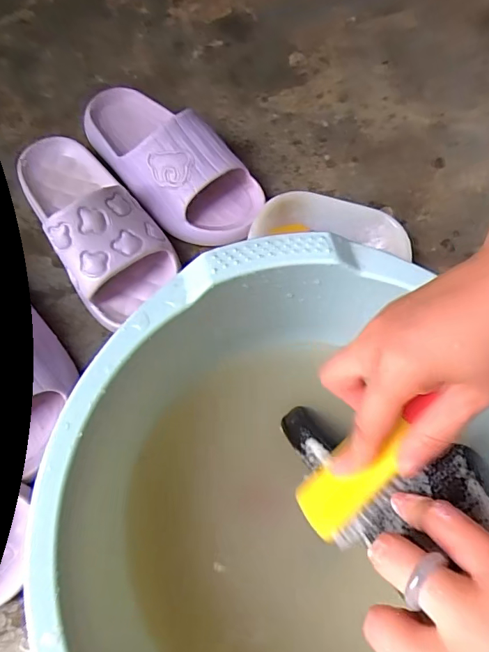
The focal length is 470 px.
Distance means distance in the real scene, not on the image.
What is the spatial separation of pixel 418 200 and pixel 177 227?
0.912ft

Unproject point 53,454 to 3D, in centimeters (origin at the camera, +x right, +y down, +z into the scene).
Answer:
(-11.6, 7.8, 28.5)

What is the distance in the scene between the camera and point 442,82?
0.604m

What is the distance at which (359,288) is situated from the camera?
350 millimetres

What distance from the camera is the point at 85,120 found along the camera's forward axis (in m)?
0.560

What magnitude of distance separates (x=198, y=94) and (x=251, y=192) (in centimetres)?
17.1

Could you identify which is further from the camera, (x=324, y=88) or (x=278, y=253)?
(x=324, y=88)

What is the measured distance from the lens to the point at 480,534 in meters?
0.206

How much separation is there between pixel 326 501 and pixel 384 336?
0.348 feet

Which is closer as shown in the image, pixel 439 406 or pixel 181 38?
pixel 439 406

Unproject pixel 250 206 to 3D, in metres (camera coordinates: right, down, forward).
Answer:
(0.007, -0.133, 0.521)

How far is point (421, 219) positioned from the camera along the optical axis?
533 mm

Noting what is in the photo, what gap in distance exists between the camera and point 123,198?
0.467 meters

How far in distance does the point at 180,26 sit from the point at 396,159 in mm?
349

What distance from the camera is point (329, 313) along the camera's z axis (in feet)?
1.279

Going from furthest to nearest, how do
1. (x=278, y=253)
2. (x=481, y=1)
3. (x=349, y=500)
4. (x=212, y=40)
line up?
(x=481, y=1), (x=212, y=40), (x=278, y=253), (x=349, y=500)

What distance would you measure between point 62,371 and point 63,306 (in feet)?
0.276

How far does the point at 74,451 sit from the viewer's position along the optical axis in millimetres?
289

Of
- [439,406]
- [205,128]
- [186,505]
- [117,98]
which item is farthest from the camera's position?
[117,98]

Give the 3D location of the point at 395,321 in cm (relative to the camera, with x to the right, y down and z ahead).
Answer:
(7.6, -0.2, 23.7)

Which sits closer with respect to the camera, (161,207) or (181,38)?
(161,207)

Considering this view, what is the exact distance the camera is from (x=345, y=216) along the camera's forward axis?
18.78 inches

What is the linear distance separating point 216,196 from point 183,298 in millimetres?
230
